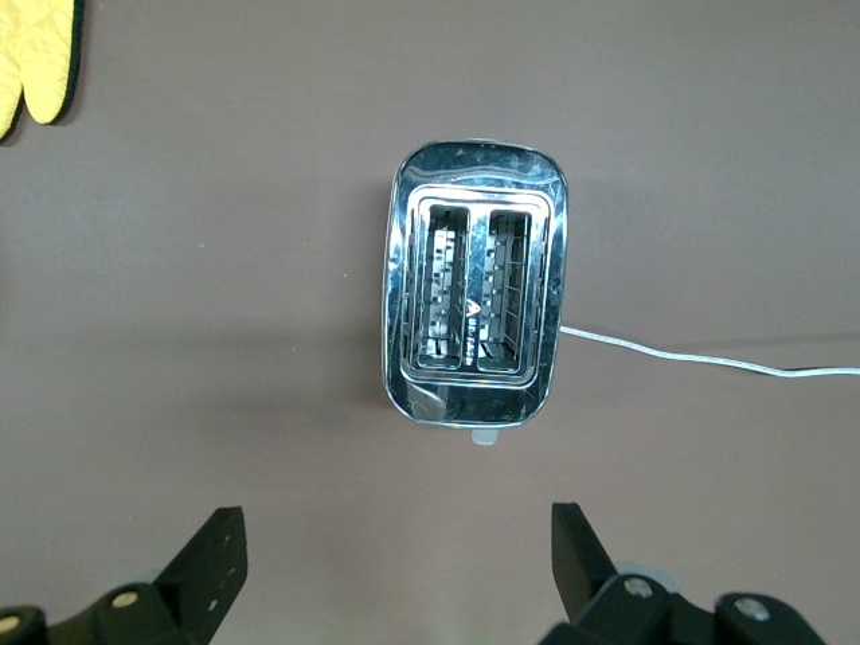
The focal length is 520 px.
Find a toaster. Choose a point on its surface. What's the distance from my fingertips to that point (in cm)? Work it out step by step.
Where the fingertips would meet: at (398, 513), depth ≈ 16.4 cm
Toaster: at (473, 281), depth ≈ 44.7 cm
Forward = object depth - fingertip depth = 44.7 - 16.4 = 28.3 cm
Right of the fingertips ≈ 4.5 cm
Down from the fingertips ≈ -9.7 cm
Straight-line distance = sqrt(forward^2 + right^2 + down^2) = sqrt(28.3^2 + 4.5^2 + (-9.7)^2) = 30.3 cm
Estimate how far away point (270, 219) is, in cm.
61.4
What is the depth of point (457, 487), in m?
0.659
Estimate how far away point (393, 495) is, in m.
0.660
